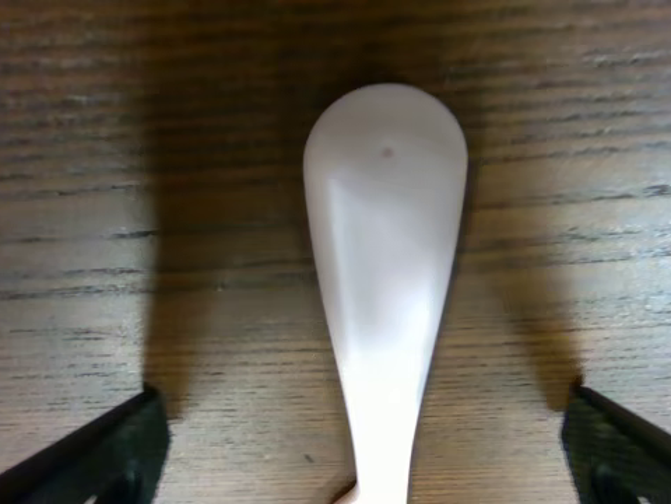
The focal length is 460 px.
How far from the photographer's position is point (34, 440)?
0.360ft

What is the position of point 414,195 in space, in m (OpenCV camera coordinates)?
(0.011, -0.008, 0.060)

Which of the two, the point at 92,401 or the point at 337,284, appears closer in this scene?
the point at 337,284

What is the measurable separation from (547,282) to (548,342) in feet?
0.049

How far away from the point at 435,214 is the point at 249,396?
59 mm

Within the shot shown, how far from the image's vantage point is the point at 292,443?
10.6cm

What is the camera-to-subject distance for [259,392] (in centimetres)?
9.7

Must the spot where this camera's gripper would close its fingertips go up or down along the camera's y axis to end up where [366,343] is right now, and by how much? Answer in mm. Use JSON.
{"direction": "up", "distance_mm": 18}

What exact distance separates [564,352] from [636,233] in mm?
28

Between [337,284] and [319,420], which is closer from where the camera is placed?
[337,284]

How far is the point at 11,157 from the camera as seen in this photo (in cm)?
7.0

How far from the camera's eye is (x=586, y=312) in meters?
0.080

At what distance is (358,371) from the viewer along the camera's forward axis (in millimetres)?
82

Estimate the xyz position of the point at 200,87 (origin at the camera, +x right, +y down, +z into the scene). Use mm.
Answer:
(-18, -22, 63)

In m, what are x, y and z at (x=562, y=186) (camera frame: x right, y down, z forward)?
(0.035, -0.010, 0.067)

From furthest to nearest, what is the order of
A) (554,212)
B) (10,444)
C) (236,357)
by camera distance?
(10,444)
(236,357)
(554,212)

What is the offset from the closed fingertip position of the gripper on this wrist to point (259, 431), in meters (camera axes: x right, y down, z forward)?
(-0.023, 0.007, 0.009)

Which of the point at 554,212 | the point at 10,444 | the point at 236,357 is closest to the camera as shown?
the point at 554,212

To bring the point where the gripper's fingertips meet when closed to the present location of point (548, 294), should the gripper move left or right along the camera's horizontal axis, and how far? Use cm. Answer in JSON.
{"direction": "right", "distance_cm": 3.2}

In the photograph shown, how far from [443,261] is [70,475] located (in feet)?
0.207

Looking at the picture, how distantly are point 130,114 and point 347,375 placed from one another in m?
0.055

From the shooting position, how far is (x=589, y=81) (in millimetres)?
58

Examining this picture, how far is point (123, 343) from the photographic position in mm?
91

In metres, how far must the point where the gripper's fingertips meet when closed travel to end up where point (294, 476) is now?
0.033

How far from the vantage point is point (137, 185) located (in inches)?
2.81

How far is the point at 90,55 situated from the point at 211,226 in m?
0.028

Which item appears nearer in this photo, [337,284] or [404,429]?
[337,284]
